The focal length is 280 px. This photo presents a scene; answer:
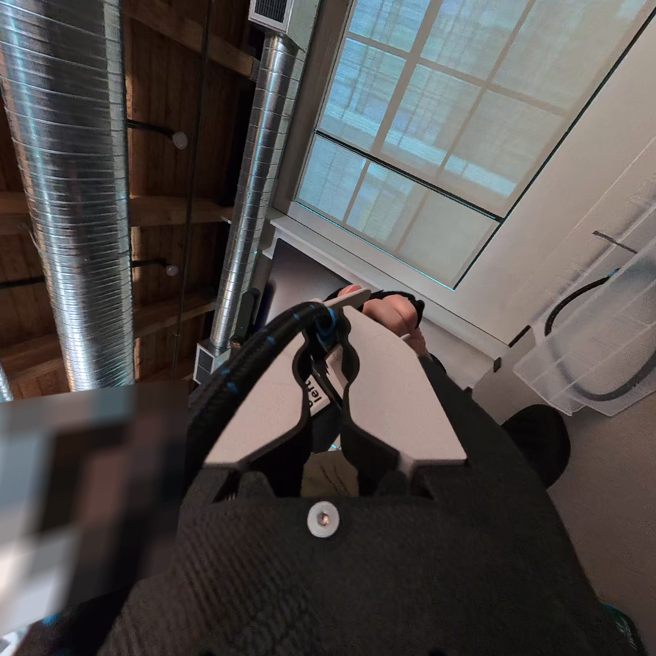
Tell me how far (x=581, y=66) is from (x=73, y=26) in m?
2.921

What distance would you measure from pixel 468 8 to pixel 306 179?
1795 mm

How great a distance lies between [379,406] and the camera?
0.254 feet

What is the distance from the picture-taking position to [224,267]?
3022 millimetres

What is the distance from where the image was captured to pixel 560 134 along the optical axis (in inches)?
79.75

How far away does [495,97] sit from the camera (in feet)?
6.969

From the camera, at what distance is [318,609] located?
0.133 feet

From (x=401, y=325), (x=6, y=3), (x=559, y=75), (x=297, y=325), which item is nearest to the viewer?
(x=297, y=325)

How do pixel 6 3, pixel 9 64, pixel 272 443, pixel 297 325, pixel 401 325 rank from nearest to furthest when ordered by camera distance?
pixel 272 443 < pixel 297 325 < pixel 401 325 < pixel 6 3 < pixel 9 64

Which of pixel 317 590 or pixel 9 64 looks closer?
pixel 317 590

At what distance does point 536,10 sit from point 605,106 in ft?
2.680

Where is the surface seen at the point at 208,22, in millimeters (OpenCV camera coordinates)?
(-755, -1931, 1741)

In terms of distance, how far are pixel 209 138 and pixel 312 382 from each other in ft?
10.409

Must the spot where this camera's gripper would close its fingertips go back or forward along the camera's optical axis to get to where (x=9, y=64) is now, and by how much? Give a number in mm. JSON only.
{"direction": "forward", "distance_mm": 976}

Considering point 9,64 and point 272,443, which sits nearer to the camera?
point 272,443

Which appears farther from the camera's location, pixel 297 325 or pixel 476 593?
pixel 297 325

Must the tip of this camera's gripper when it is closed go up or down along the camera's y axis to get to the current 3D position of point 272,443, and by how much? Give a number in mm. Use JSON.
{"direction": "down", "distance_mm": 36}

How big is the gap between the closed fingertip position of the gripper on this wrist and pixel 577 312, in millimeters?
245

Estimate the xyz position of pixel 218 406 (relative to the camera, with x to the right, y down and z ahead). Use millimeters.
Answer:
(-29, 21, 73)

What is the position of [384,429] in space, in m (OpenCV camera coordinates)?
(0.015, 0.026, 0.071)

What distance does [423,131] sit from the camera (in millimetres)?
2420

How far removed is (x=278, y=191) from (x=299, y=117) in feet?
2.425

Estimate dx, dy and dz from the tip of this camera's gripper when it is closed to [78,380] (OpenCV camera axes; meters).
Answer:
(-1.963, 0.417, 2.018)

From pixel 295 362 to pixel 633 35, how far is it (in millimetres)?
3136

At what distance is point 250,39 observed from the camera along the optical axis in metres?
2.350

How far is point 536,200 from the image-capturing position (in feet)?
7.114

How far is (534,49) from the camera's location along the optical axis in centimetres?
194.9
